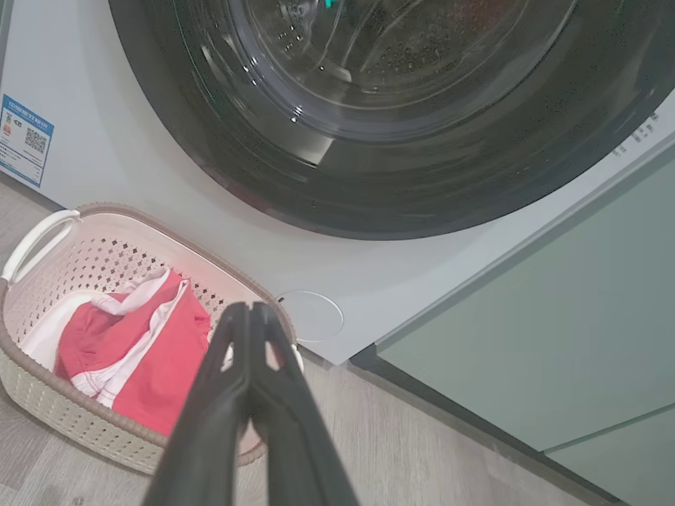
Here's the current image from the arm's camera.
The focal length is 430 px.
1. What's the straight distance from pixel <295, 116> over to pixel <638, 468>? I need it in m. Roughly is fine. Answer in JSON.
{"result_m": 0.94}
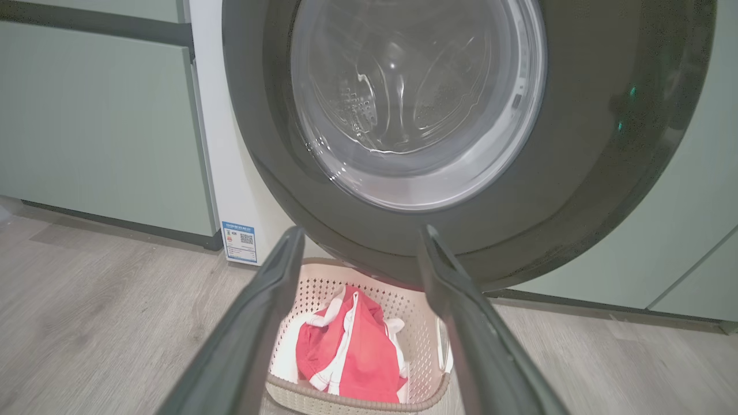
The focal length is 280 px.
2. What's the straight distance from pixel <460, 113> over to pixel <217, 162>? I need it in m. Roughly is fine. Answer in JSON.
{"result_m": 0.44}
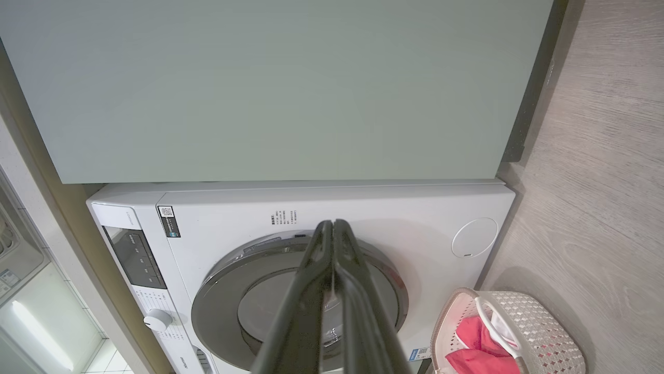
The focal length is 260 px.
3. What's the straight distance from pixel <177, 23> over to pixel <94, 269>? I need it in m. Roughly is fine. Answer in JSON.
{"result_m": 0.50}
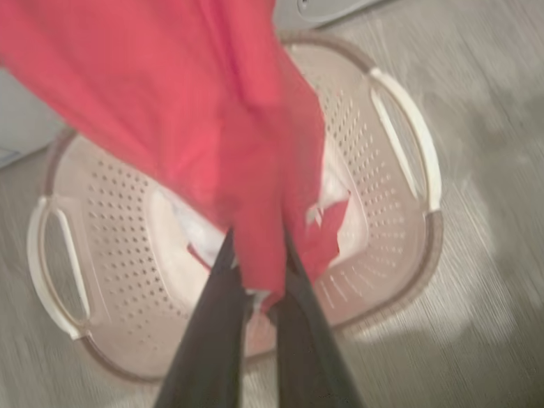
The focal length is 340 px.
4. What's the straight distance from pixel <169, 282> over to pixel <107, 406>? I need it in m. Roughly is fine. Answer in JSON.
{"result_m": 0.19}
